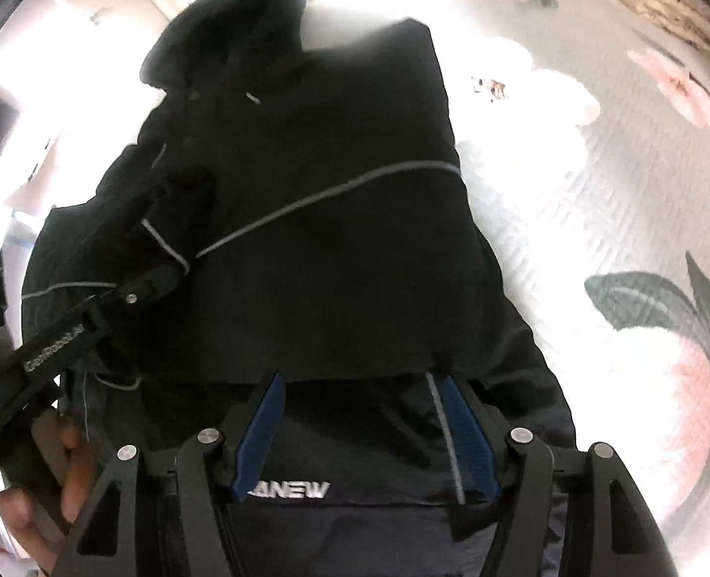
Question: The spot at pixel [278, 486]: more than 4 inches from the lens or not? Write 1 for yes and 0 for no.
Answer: 1

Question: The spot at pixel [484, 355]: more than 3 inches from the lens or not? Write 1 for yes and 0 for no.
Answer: 1

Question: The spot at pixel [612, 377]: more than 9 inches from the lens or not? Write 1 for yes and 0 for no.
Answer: 0

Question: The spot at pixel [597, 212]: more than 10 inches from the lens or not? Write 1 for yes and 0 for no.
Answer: 0

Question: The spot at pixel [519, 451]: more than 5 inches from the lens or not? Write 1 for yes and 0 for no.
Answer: 0

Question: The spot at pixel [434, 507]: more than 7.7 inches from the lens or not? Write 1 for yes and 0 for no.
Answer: 0

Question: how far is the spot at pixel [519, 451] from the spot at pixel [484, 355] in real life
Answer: 2.7 inches.

